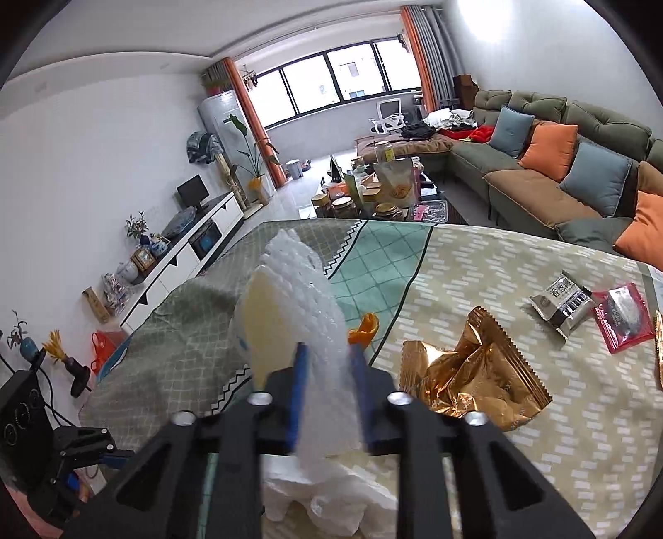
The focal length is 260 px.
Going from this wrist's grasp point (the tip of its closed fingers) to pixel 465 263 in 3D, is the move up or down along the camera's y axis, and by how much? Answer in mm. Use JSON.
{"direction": "up", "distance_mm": 57}

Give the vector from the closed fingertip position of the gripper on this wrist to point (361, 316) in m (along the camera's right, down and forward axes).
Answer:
(0.029, -0.010, 0.086)

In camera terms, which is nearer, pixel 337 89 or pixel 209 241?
pixel 209 241

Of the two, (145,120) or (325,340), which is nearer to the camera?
(325,340)

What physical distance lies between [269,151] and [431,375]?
12.227 feet

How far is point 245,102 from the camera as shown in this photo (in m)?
2.77

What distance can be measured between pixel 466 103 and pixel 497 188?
2157 millimetres

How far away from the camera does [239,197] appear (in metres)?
2.94

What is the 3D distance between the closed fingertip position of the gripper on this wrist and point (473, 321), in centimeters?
9.6

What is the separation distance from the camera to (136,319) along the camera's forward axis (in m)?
1.35

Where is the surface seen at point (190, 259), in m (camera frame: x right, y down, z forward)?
(-1.161, -0.222, 1.953)

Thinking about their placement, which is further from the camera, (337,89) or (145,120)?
(337,89)

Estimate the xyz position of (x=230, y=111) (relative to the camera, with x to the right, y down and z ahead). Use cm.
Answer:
(-126.0, -228.7, 259.3)

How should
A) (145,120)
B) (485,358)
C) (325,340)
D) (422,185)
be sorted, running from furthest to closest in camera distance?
(145,120) → (422,185) → (485,358) → (325,340)

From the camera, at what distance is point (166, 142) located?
206.6cm

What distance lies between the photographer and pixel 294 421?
0.224 ft

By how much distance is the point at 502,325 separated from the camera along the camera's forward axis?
0.529ft

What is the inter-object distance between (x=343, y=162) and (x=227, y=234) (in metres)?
2.14

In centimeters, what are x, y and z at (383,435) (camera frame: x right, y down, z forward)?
(1.6, 4.2, 6.1)

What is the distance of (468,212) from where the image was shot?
153.4 centimetres

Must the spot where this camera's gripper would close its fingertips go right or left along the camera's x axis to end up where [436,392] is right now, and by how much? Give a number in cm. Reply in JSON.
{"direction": "right", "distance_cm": 6.3}

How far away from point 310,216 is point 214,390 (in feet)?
7.58

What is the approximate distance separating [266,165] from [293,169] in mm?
486

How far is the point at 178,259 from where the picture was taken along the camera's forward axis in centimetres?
181.8

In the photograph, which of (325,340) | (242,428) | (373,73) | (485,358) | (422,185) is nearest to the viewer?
(242,428)

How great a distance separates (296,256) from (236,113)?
3.59m

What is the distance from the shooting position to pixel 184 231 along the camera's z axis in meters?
2.02
